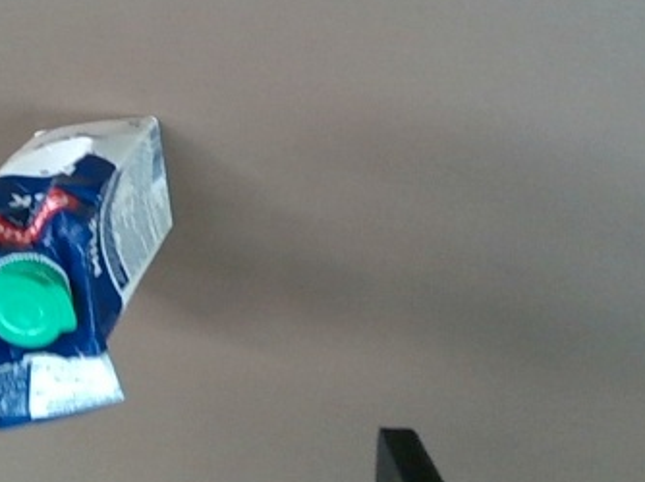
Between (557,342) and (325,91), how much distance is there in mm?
225

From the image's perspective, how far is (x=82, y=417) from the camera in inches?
19.78

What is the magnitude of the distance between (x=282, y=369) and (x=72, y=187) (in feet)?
0.800

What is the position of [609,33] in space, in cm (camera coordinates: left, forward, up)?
(-16.0, 43.9, 11.8)

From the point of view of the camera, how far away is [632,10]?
43.6cm

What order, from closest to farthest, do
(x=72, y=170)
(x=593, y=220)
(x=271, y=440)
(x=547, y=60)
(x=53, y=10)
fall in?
(x=72, y=170) < (x=53, y=10) < (x=547, y=60) < (x=593, y=220) < (x=271, y=440)

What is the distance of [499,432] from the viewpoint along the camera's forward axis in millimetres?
536

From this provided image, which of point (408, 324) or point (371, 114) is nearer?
point (371, 114)

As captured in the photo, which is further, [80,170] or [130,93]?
[130,93]

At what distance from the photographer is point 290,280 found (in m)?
0.478

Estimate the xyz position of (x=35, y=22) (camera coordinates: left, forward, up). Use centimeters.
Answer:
(16.4, 40.0, 12.5)

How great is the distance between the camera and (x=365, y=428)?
0.525 m

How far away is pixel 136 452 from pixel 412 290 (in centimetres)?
21.9

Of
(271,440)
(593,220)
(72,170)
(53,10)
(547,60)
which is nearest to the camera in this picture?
(72,170)

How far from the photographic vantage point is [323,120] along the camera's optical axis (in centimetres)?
44.1

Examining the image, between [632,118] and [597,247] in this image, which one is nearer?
[632,118]

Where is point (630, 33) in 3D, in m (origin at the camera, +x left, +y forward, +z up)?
(-0.172, 0.441, 0.118)

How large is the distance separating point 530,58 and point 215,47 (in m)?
0.180

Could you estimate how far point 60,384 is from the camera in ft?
0.893

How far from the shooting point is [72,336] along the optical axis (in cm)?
26.6

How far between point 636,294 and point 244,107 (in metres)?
0.274

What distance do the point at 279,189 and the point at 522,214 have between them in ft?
0.489

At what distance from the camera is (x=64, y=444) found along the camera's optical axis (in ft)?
1.671
